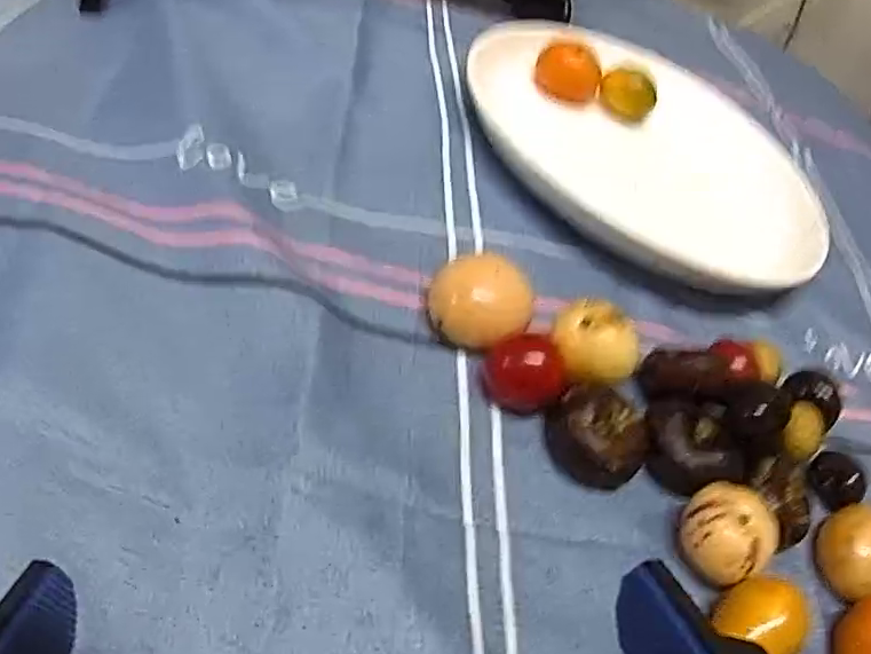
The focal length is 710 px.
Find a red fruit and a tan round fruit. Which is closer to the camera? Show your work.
Red fruit: at (524, 372), depth ≈ 26.4 cm
Tan round fruit: at (728, 528), depth ≈ 23.0 cm
Depths: 23.0 < 26.4
Closer to the camera: tan round fruit
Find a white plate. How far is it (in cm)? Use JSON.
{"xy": [689, 191], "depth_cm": 40.4}
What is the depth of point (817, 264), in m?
0.340
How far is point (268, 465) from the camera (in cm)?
23.8
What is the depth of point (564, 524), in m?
0.252
